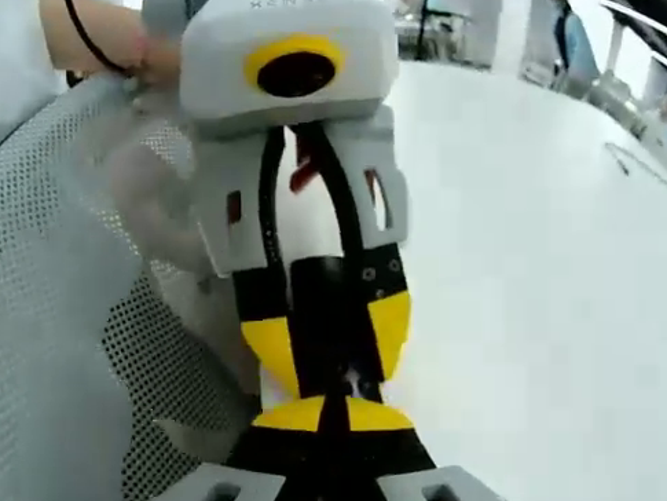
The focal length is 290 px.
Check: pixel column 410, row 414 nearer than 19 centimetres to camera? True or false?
true
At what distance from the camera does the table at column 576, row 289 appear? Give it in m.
Depth: 0.172 metres.
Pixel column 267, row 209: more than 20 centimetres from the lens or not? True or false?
false
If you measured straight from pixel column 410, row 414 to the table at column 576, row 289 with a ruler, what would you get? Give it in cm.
approx 17.1 centimetres
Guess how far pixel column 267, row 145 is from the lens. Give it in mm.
108 millimetres, roughly.
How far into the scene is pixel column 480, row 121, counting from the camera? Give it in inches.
14.3 inches, roughly.
